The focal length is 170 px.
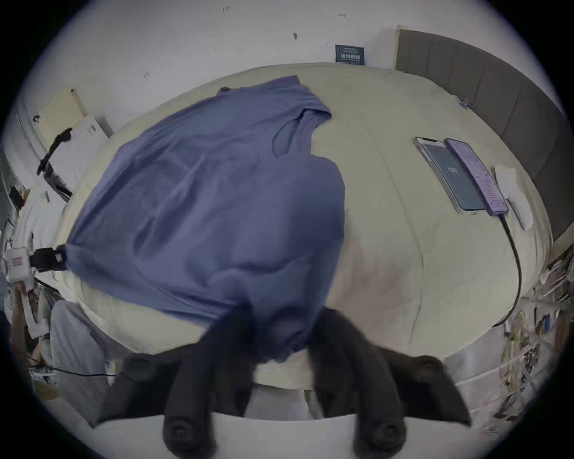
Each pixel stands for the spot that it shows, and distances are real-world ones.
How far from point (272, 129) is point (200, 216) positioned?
157mm

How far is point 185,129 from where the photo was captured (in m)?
0.263

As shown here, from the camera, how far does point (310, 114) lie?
221 millimetres

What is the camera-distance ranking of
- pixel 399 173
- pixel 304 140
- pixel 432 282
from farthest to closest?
pixel 304 140 > pixel 399 173 > pixel 432 282

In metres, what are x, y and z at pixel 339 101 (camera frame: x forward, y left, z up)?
(0.260, -0.101, 0.250)

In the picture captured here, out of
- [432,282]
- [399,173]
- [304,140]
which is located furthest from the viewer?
[304,140]

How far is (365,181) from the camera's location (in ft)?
0.543

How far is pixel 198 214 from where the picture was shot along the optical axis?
0.178 meters

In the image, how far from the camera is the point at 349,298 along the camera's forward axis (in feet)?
0.390

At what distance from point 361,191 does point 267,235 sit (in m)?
0.104

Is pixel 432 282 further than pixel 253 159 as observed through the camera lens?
No

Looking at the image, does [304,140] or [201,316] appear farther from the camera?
[304,140]

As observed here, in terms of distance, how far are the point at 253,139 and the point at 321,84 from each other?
0.303 meters

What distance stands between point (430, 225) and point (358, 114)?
0.216 m

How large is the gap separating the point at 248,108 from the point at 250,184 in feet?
0.645

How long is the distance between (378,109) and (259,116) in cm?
22.1

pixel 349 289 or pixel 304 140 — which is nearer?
pixel 349 289

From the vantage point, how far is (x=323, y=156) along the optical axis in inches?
7.40

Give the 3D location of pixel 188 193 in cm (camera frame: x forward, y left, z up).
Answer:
(19.1, 12.6, 4.6)

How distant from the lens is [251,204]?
17.0cm

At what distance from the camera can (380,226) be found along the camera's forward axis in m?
0.141

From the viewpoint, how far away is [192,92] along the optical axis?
0.560 m

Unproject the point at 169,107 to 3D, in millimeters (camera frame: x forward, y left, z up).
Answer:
(483, 499, 520)
